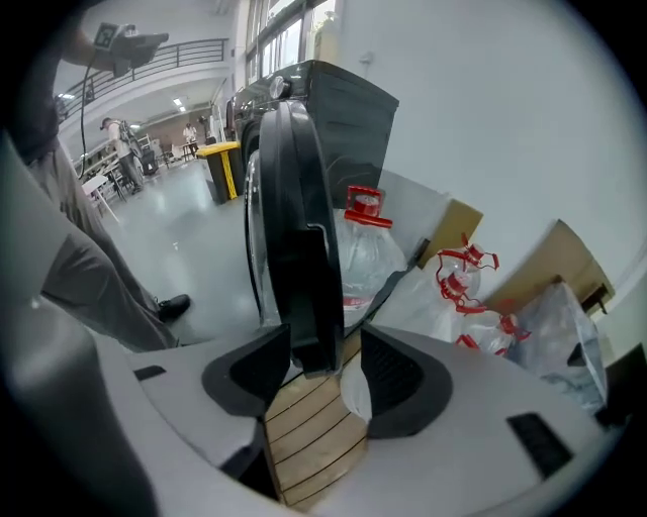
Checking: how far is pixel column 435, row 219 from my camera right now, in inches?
around 28.9 inches
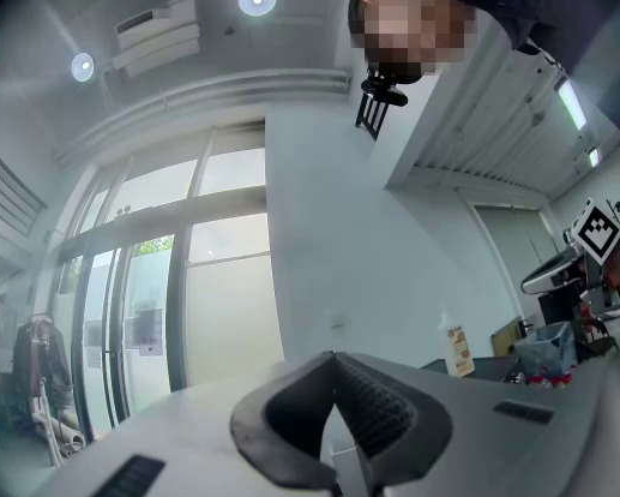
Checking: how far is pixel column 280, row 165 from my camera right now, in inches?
around 73.1 inches
